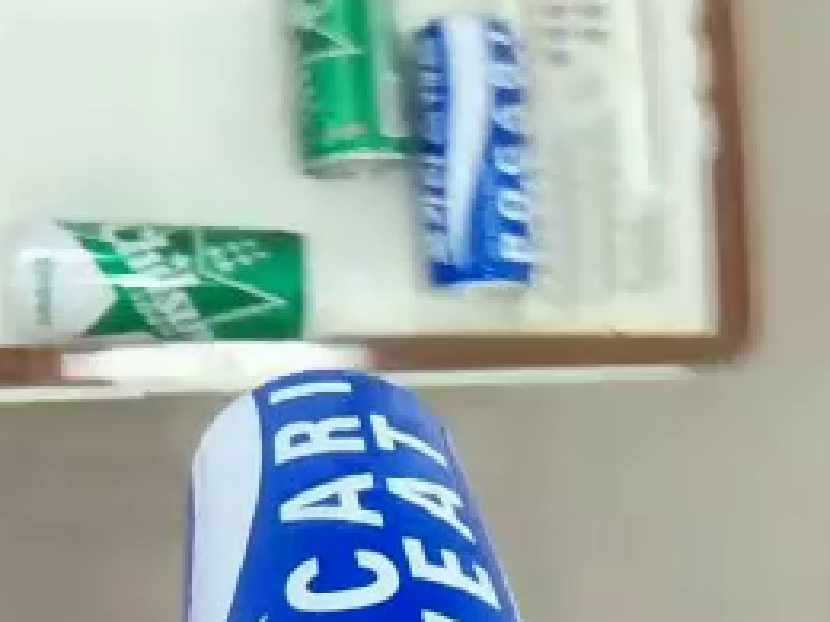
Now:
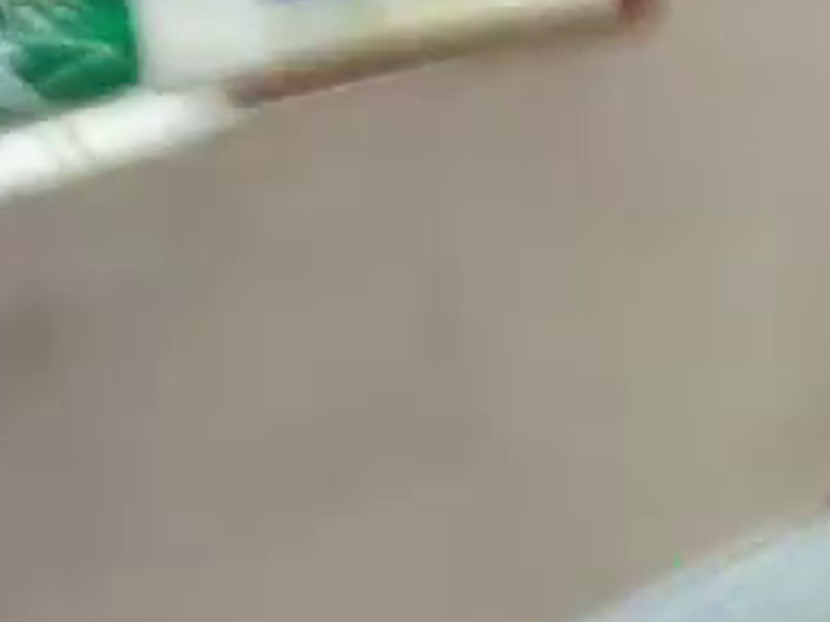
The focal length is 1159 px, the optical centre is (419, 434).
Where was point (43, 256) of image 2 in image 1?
[174, 471]
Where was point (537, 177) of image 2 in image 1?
[639, 505]
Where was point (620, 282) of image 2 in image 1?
[699, 619]
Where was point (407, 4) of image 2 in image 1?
[544, 318]
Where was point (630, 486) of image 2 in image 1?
out of view
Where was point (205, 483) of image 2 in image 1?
out of view
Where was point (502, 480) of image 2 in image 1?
out of view
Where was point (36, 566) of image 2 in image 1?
out of view
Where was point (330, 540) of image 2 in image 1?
out of view
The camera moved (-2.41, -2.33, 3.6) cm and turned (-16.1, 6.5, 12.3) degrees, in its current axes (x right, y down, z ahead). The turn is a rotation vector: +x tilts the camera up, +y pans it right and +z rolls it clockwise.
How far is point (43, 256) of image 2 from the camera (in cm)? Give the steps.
Same point in image 1: (174, 471)
Lens distortion: too large to triangulate
Estimated depth ≈ 48.3 cm
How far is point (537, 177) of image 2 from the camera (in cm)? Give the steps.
Same point in image 1: (639, 505)
Lens distortion: small
Corrected for the turn = (639, 505) rotated by (16.1, -6.5, -12.3) degrees = (484, 143)
Parallax in x = 484 - 537 = -53 px
Pixels from centre = 484 - 419 = 65 px
Depth = (focal length * move right - pixels from centre * move ahead) / parallax = (1159 * (-2.41) - 65 * 3.6) / (-53) = (-2793.19 - 234) / (-53) = -3027.19 / (-53) = 57.1 cm
